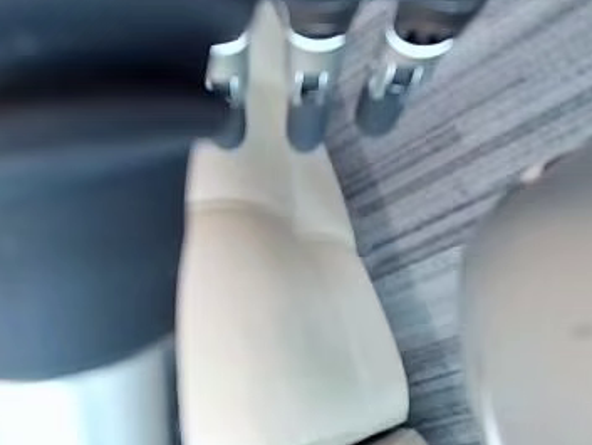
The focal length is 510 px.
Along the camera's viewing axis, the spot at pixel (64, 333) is 6.1 centimeters out.
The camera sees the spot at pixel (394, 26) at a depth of 13.3 centimeters.
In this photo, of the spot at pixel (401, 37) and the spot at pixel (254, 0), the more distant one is the spot at pixel (401, 37).
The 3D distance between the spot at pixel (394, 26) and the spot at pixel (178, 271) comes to 9.3 centimeters.
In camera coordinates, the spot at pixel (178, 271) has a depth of 7.0 centimeters.
